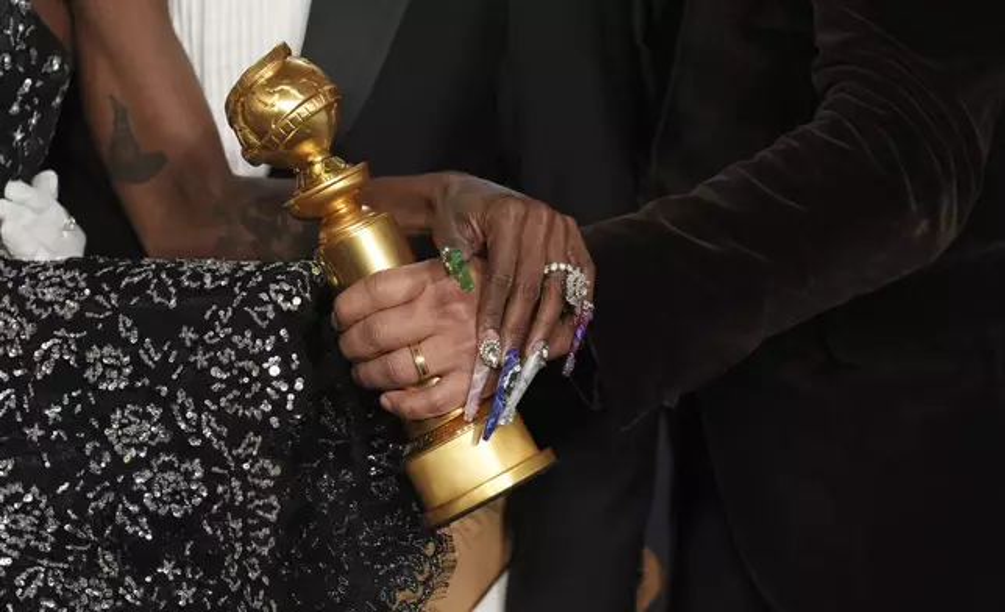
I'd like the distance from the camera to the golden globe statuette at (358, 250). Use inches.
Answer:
37.3 inches
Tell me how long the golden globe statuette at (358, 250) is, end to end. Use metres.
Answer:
0.278 metres
